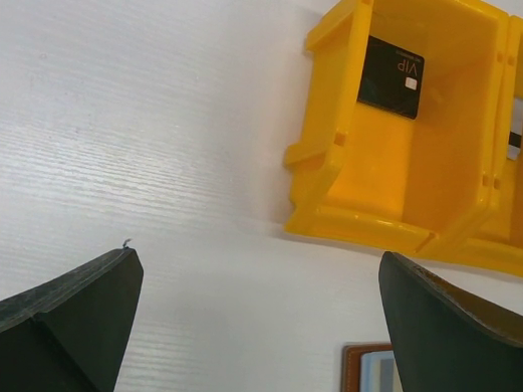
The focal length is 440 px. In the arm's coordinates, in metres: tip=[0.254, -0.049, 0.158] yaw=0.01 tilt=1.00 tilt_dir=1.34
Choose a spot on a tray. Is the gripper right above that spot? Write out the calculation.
Tray: at (387, 180)
Where the gripper would land: (187, 248)
Gap right in the image ≈ 0.158 m
Gap up in the image ≈ 0.054 m
Image right, in the arm's axes = (cos(yaw), sin(yaw)) = (cos(0.01), sin(0.01)) = (1.000, 0.010)
Image up, in the arm's axes = (-sin(yaw), cos(yaw)) = (-0.010, 1.000)
Move = gap right · image right + gap up · image up = 0.158 · (1.000, 0.010) + 0.054 · (-0.010, 1.000) = (0.157, 0.056) m
Target = tip + move = (0.254, -0.049) + (0.157, 0.056) = (0.411, 0.007) m
Length of the move = √(0.157² + 0.056²) = 0.167 m
Lined up (within 0.02 m)? 0.167 ≥ 0.02, so no
